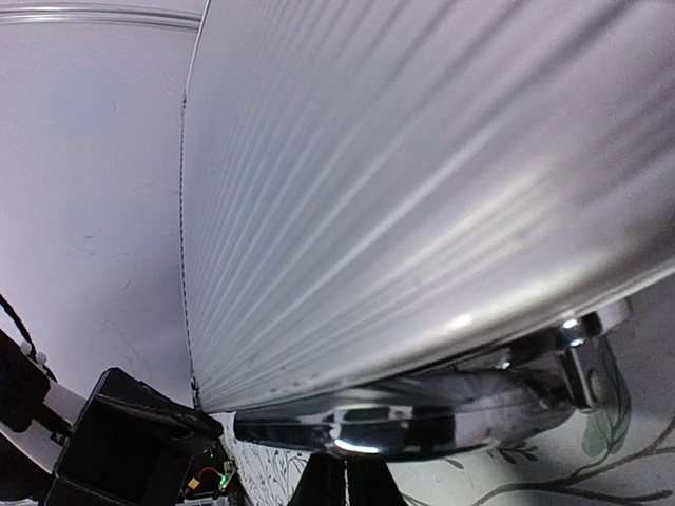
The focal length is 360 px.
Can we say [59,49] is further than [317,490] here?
Yes

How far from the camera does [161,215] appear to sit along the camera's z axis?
0.60 meters

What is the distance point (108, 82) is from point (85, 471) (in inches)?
26.01

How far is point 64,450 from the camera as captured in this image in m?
0.12

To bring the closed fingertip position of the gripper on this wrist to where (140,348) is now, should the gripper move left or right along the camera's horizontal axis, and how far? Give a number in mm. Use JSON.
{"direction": "left", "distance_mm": 369}

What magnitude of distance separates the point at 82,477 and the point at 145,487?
1.38 inches

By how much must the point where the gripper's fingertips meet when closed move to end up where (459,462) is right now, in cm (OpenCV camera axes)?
(3.6, 1.3, 0.0)

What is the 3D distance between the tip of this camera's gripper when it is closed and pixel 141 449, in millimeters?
134

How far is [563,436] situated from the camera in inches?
2.58

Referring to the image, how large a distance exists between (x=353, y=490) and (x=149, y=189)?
0.65 m

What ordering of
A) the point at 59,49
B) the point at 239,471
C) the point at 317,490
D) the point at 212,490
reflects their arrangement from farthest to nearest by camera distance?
1. the point at 59,49
2. the point at 212,490
3. the point at 239,471
4. the point at 317,490

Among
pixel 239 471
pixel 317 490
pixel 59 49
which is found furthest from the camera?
pixel 59 49

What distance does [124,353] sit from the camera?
22.27 inches

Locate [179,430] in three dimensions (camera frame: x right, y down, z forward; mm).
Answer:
(-73, 82, 139)

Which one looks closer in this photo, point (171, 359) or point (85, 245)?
point (85, 245)

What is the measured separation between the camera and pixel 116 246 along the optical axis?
0.56m

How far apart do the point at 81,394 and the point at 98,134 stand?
484 mm

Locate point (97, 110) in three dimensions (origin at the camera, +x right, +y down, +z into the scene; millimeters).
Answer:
(-443, -258, 522)

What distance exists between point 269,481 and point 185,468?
12.6 centimetres

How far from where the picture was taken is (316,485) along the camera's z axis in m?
0.06

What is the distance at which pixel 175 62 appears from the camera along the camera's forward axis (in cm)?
59.1

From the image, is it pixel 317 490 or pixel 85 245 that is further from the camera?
pixel 85 245

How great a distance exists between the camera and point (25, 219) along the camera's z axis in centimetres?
46.4

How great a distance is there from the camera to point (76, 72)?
0.49 metres

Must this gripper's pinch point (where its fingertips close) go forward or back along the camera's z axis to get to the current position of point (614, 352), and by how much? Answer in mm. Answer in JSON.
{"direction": "back", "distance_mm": 36}

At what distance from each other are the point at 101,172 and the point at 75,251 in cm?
14.9

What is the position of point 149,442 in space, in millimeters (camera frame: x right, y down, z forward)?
(-103, 103, 157)
